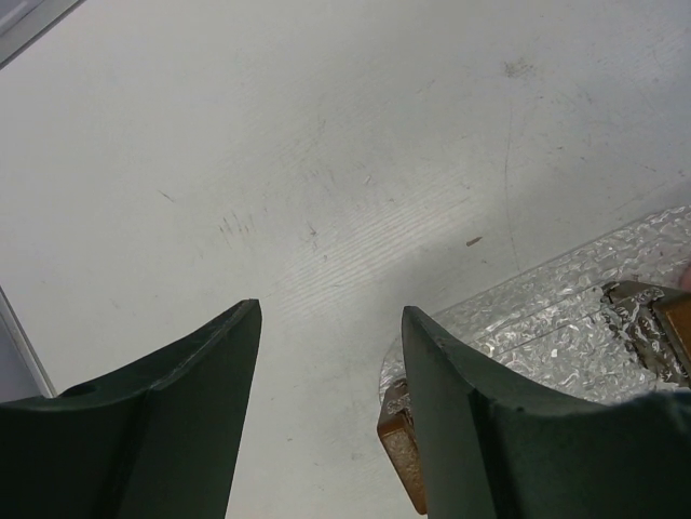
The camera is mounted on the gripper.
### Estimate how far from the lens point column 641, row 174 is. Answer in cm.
About 29.6 cm

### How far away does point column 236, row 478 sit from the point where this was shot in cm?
About 36.2 cm

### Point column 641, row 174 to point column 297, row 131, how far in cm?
About 25.5 cm

